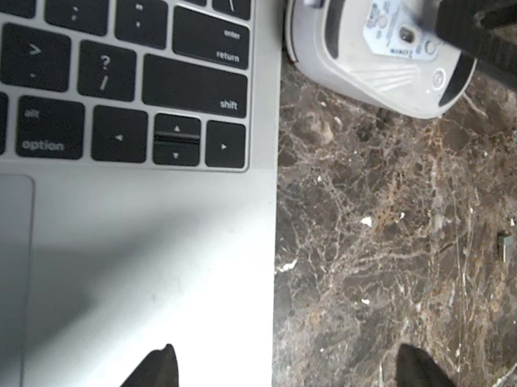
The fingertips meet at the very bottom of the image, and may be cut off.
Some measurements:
Q: in the gripper frame, how should the end effector translate to align with the laptop? Report lengths in centimetres. Round it. -> left 7 cm; up 8 cm
By how much should the gripper move forward to bring its tips level with the laptop? Report lengths in centimetres. Round it. -> ~5 cm
